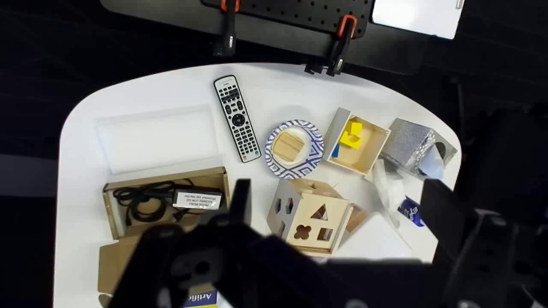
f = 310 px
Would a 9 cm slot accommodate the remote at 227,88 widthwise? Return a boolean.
true
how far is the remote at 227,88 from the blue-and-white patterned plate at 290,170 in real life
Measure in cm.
25.6 cm
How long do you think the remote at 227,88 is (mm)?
205 mm
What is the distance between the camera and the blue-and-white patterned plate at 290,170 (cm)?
79.2 cm
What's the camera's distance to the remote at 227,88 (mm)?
683 mm
